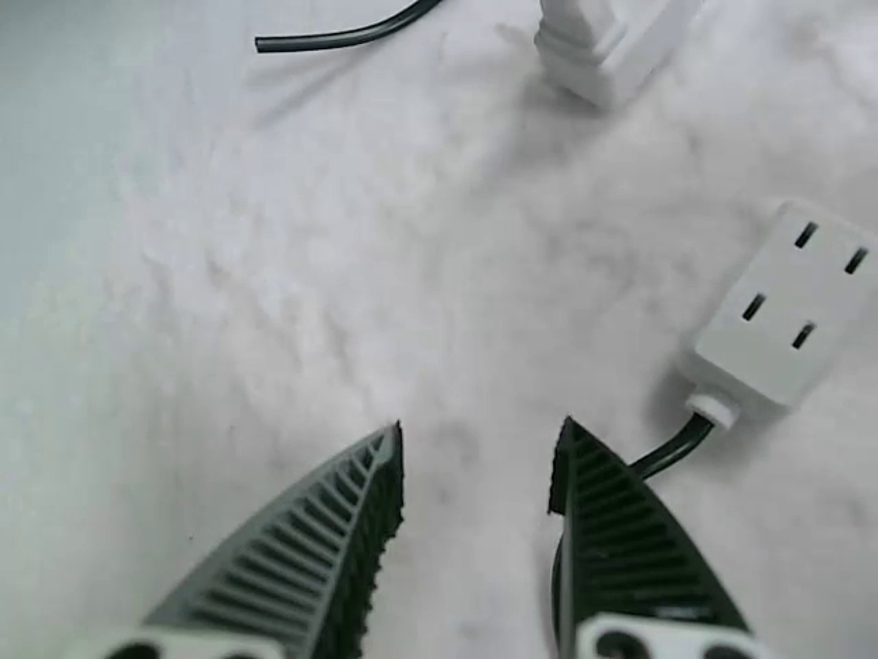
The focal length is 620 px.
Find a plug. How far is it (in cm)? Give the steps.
Position in the image: (773, 337)
Opposite edges: (714, 422), (847, 222)
Apparent size = sqrt((847 - 714)^2 + (422 - 222)^2) = 240 px
Physical size ≈ 5.5 cm
Distance = focal length * physical size / apparent size = 620 * 5.5 / 240 = 14.2 cm
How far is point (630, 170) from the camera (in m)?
0.178
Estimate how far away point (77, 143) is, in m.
0.238
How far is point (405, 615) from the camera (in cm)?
16.0
